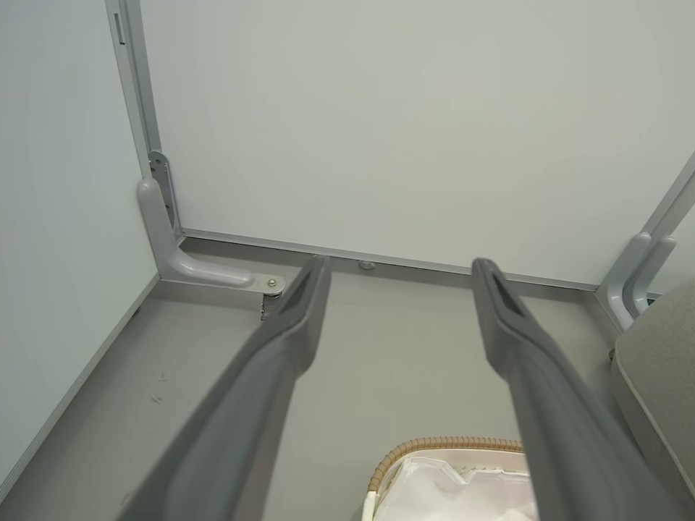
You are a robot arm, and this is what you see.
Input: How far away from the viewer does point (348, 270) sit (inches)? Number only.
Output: 34
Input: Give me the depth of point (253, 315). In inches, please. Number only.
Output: 29
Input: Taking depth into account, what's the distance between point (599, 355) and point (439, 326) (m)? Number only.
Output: 0.37
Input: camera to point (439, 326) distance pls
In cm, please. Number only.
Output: 75
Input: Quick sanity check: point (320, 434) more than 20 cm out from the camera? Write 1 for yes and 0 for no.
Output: 1
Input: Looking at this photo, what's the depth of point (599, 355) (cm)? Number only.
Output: 71
